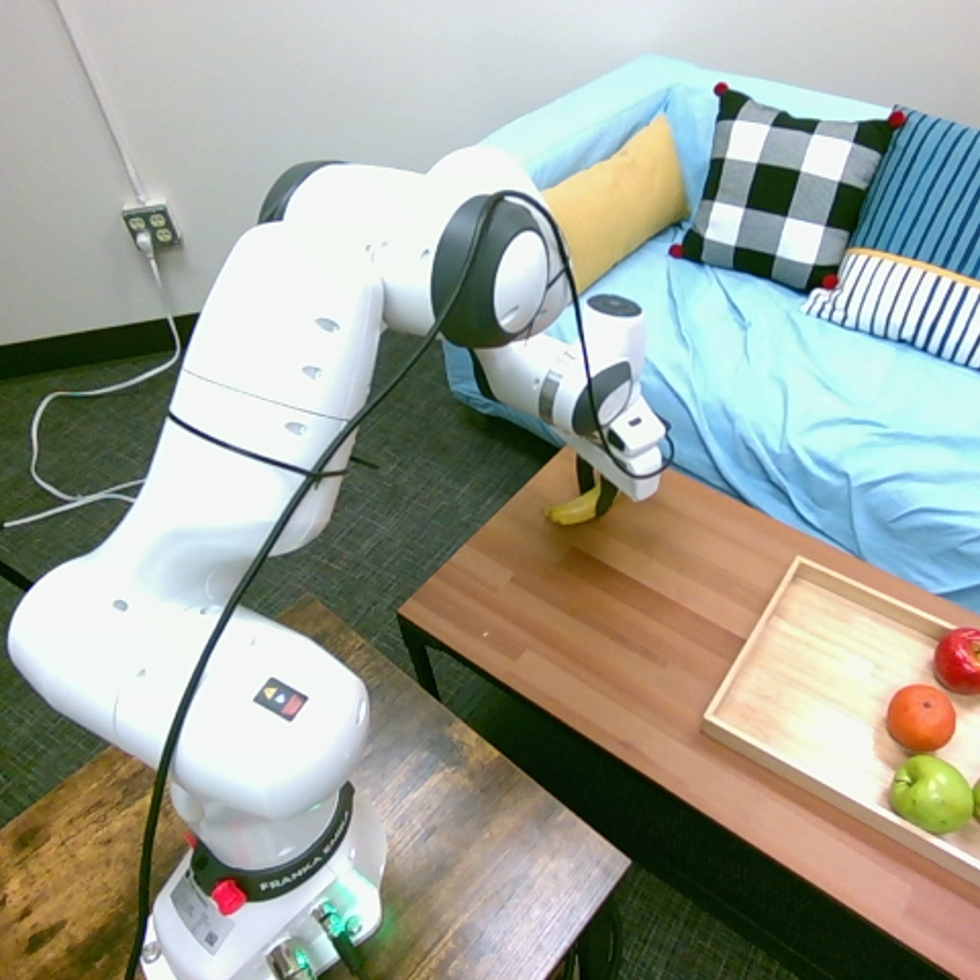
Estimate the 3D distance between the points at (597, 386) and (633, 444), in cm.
13.4
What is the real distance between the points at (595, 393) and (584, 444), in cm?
21.9
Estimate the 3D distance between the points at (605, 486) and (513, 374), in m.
0.268
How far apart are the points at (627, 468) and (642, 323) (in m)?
0.200
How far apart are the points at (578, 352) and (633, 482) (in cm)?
21.3
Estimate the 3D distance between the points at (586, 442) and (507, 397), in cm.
19.3
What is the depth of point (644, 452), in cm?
106.2
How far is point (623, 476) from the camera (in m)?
1.098
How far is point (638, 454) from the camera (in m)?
1.058
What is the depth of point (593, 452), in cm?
113.4
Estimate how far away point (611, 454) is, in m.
1.104
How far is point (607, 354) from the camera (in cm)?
95.0
